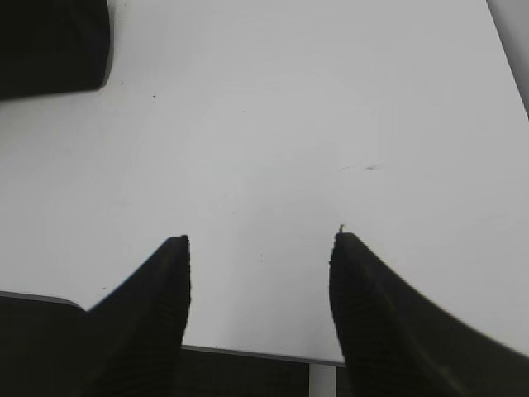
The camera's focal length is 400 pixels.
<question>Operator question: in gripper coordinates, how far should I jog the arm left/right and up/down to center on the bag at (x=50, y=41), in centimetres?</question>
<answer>19.5 centimetres left / 3.5 centimetres up</answer>
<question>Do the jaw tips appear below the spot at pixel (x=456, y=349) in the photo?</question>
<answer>no</answer>
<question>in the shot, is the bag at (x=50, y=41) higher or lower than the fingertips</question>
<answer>higher</answer>
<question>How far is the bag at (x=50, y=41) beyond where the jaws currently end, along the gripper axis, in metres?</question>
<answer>0.313 metres</answer>
